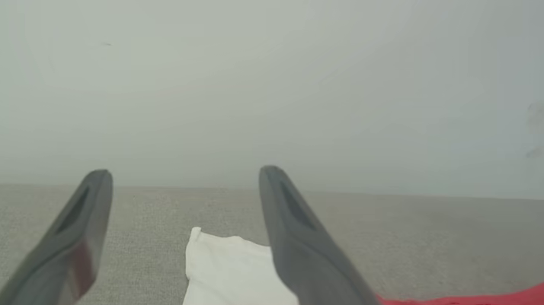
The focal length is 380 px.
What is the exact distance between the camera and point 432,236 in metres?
0.468

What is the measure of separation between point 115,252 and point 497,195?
832 mm

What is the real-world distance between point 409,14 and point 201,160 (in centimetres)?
43.0

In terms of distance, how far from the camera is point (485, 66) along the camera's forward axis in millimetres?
745

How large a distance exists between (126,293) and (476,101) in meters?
0.722

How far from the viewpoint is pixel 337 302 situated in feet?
0.223

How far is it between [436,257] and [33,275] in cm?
43.1

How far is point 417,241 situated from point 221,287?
0.243 m

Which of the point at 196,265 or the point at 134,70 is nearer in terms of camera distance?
the point at 196,265

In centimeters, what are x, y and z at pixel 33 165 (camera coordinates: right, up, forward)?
(-42.2, -2.3, 60.4)

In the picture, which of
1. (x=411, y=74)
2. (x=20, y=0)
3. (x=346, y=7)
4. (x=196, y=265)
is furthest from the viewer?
(x=411, y=74)

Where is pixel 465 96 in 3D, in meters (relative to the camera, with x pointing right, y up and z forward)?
(0.354, 0.105, 0.759)

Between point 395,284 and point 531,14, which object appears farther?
point 531,14

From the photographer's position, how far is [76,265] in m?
0.075

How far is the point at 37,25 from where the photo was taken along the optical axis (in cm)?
51.7

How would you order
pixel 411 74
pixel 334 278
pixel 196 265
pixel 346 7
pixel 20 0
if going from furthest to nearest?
pixel 411 74 > pixel 346 7 > pixel 20 0 > pixel 196 265 > pixel 334 278

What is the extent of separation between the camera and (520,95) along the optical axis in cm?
79.0

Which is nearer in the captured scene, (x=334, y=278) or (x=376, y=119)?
(x=334, y=278)

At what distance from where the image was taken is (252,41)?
612 millimetres

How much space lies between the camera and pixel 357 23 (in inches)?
25.43

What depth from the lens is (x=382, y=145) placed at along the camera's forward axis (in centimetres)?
75.8

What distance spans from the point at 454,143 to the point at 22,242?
766 millimetres

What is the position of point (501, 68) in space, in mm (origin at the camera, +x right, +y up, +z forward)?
(416, 154, 755)
